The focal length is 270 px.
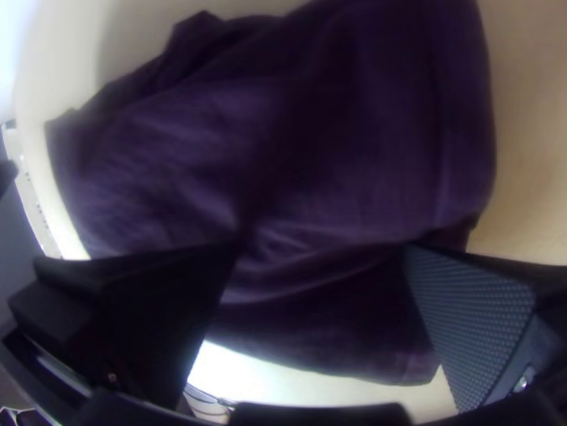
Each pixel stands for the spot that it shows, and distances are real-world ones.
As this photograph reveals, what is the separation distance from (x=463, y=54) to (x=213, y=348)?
36.3 centimetres

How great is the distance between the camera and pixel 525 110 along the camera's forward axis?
7.9 centimetres

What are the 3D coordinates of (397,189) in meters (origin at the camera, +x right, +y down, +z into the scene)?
(0.039, -0.008, 0.087)

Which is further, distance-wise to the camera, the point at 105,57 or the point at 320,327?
the point at 105,57

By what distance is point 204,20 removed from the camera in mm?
110

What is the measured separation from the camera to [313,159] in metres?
0.089

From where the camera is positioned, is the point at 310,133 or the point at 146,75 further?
the point at 146,75

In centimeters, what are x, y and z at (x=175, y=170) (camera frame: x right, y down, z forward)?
(-4.4, -1.6, 10.3)

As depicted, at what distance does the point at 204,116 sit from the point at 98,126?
0.079 meters

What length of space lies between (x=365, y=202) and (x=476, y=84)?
64mm

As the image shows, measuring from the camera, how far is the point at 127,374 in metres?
0.050

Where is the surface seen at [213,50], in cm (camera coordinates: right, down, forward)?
(-3.3, -6.9, 10.1)

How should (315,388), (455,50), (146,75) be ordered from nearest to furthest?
1. (455,50)
2. (146,75)
3. (315,388)

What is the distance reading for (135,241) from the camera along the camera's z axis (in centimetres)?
12.8

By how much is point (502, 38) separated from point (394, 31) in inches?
2.24

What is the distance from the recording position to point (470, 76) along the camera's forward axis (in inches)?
2.89

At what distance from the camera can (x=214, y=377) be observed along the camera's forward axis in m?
0.377

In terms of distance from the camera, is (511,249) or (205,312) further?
(511,249)

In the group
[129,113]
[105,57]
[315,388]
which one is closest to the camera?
[129,113]

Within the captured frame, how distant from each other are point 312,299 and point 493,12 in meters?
0.156

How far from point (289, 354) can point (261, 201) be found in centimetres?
8.1

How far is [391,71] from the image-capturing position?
0.251ft

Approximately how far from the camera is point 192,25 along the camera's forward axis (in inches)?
4.32
